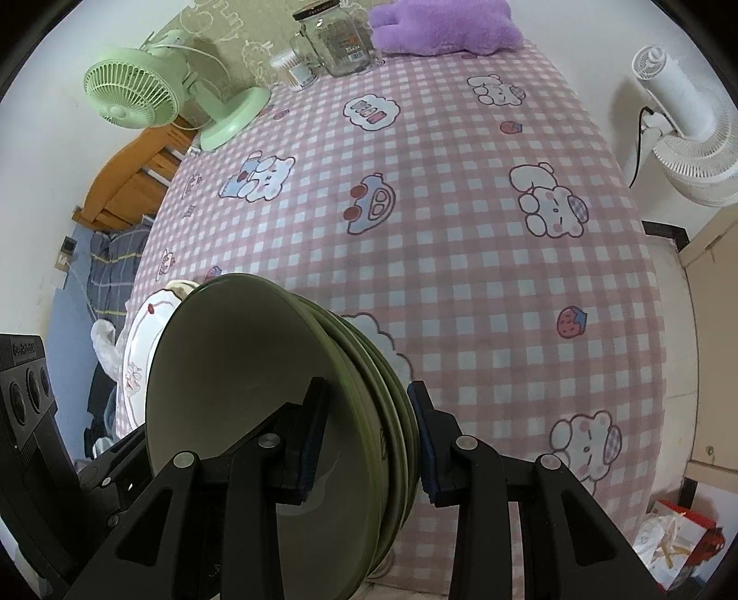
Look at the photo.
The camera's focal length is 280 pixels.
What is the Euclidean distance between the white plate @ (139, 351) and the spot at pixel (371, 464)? 34.6 centimetres
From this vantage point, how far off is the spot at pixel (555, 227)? 17.9 centimetres
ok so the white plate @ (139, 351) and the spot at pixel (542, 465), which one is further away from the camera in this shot the white plate @ (139, 351)
